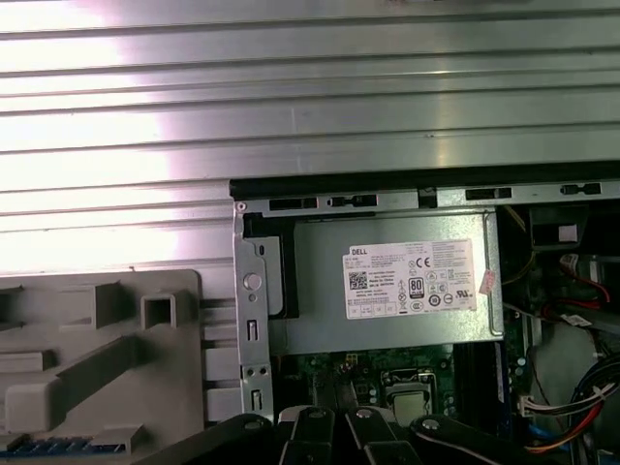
the spot at (294, 233) camera range: 224 millimetres.
measured distance the spot at (608, 300) to the spot at (428, 298): 177 millimetres.
the spot at (534, 98) / the spot at (603, 118) distance: 75 millimetres.
Distance (the spot at (294, 233), the spot at (337, 88)): 226 millimetres.
